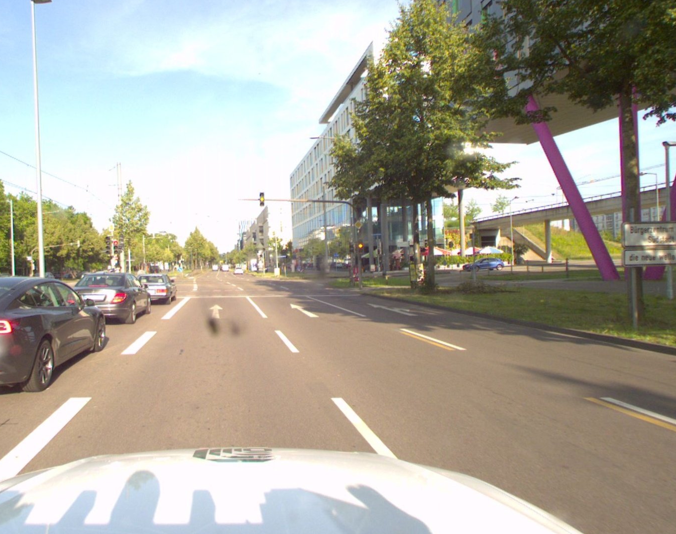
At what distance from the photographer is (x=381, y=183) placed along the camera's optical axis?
2252 centimetres

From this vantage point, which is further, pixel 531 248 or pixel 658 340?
pixel 531 248

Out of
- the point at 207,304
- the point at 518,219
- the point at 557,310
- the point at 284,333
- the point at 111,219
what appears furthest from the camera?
the point at 518,219

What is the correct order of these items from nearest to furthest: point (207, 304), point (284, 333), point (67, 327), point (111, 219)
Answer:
point (67, 327) < point (284, 333) < point (207, 304) < point (111, 219)

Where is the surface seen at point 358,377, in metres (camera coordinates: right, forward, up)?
(0.20, 6.79, -1.48)

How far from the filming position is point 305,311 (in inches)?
643

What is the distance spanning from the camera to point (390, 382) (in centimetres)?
659

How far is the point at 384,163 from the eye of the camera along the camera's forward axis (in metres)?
22.7

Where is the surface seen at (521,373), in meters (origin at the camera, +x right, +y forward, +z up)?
(2.38, 7.41, -1.45)

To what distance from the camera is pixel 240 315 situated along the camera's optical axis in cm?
1494

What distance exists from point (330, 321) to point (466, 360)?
571 centimetres

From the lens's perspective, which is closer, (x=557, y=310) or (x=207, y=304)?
(x=557, y=310)

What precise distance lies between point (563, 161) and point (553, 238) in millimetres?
41304

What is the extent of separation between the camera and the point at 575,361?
8417 mm

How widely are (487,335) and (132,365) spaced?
24.9ft

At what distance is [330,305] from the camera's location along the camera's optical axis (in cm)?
1898

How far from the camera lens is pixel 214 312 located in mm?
15776

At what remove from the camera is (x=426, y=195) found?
22.8 m

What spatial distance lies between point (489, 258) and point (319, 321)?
48909 mm

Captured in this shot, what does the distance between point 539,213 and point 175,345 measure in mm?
67567

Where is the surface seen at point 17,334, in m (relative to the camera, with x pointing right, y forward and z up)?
(-3.63, 4.82, -0.77)

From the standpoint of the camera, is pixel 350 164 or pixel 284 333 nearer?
pixel 284 333

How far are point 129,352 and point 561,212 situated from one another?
215 feet
